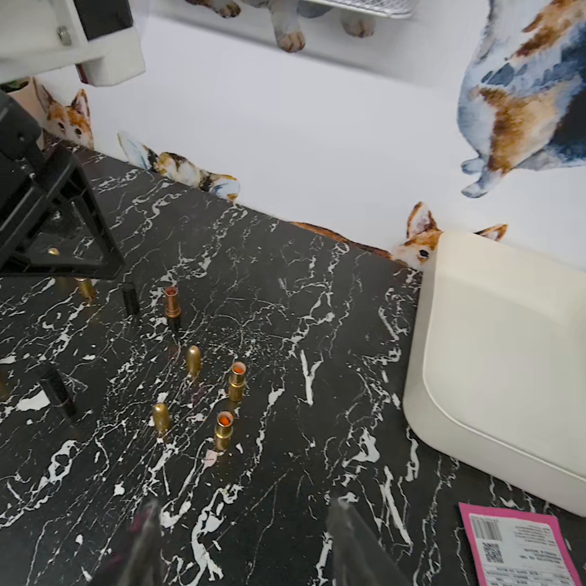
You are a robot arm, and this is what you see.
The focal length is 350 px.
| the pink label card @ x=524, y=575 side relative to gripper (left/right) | right |
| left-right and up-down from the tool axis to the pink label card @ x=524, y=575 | right: 27.5 cm, down: 28.4 cm |
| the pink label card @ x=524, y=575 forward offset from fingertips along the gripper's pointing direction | 15.0 cm |
